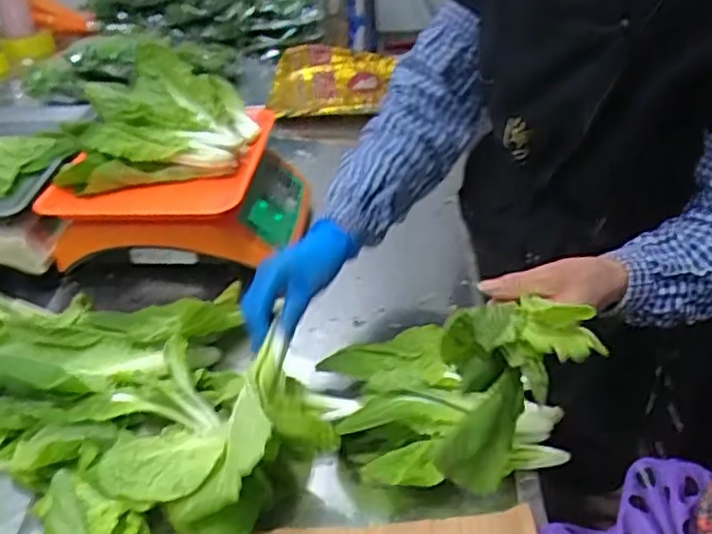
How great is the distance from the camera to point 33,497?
585 mm

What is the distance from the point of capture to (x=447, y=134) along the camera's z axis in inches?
28.45

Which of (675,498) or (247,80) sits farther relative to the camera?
(247,80)

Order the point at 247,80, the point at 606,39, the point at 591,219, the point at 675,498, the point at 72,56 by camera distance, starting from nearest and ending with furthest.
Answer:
the point at 675,498 < the point at 606,39 < the point at 591,219 < the point at 72,56 < the point at 247,80

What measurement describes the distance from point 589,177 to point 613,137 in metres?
0.045

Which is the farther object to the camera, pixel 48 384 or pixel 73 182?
pixel 73 182

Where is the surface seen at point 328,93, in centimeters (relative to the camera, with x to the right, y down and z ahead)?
(-5.0, -31.6, 122.5)

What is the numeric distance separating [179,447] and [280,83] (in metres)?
0.839

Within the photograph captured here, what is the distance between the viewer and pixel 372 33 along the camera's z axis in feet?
4.847

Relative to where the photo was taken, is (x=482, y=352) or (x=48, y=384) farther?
(x=48, y=384)

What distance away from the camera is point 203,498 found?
0.509 m

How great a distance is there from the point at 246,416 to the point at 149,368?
166mm

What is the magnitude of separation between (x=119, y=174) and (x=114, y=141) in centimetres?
3.7

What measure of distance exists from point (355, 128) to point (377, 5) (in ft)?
0.908

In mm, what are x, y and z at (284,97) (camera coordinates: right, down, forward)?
(-131, -312, 1239)

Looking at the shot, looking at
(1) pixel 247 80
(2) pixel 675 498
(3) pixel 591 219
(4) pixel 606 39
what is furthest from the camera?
(1) pixel 247 80

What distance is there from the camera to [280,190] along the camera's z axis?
0.873 meters

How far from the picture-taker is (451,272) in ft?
2.804

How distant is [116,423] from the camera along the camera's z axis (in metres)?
0.613

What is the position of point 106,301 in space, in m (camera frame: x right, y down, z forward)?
(-0.299, 0.041, 0.810)

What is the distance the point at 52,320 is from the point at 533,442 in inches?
20.43

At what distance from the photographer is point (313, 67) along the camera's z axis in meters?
1.255

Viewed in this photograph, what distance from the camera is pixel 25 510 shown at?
1.890ft
